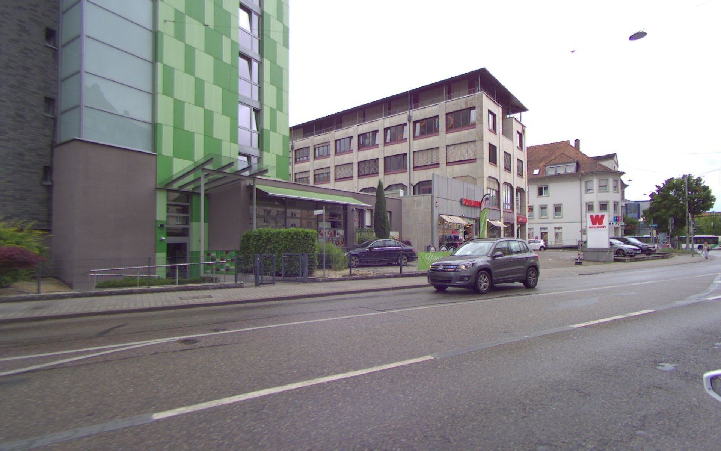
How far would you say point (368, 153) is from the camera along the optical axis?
4126 centimetres

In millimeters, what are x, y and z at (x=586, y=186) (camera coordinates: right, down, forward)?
(34200, -6050, 56646)

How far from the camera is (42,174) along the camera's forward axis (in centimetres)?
1484

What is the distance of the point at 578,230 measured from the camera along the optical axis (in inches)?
2240

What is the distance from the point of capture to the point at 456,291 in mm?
10591

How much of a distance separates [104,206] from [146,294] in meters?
6.41

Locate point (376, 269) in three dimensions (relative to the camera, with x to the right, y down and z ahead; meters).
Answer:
(0.58, 1.75, 16.48)

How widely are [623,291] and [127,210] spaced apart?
57.2 feet

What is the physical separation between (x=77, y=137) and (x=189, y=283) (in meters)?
7.32

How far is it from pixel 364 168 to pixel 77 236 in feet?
101

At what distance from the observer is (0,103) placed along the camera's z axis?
1329 cm

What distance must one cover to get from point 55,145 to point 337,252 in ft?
39.3

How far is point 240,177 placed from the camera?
16.6 meters

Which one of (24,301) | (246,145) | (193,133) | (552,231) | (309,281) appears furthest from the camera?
(552,231)

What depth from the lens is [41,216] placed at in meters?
14.2

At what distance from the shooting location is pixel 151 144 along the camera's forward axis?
15969 millimetres

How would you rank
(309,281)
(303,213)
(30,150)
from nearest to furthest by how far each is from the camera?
(309,281) → (30,150) → (303,213)

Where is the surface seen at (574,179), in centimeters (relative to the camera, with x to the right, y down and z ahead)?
(3282, -728, 5734)

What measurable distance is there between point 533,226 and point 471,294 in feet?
187

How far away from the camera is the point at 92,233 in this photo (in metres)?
13.9

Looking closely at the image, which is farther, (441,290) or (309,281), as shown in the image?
(309,281)

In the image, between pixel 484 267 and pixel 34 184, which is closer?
pixel 484 267

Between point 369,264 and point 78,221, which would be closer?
point 78,221
